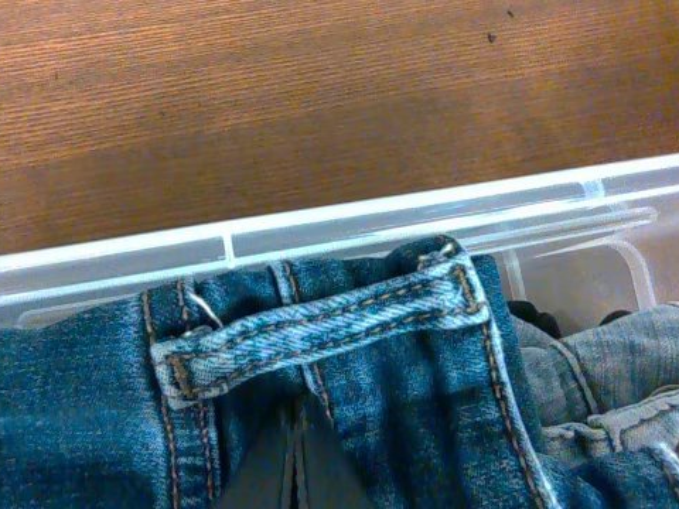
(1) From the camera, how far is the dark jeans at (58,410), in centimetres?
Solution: 7.7 cm or so.
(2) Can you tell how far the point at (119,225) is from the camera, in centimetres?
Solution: I'd say 20.9 cm.
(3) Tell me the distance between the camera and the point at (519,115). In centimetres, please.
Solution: Roughly 26.3 cm from the viewpoint.
